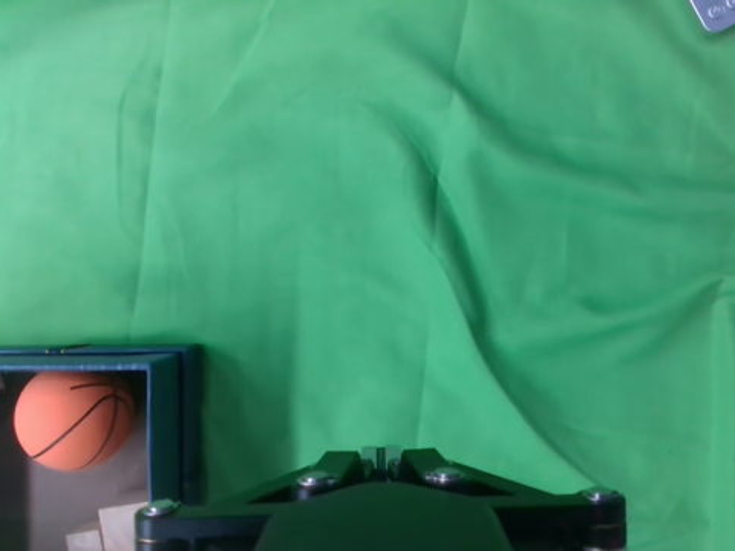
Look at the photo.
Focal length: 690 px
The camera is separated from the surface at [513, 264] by 42.2 centimeters.
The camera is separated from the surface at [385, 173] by 42.5 centimeters.
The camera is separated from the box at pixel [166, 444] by 36.0 centimeters.
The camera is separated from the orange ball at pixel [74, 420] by 36.1 centimeters.
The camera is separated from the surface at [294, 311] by 42.7 centimeters.
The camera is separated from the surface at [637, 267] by 41.9 centimeters.
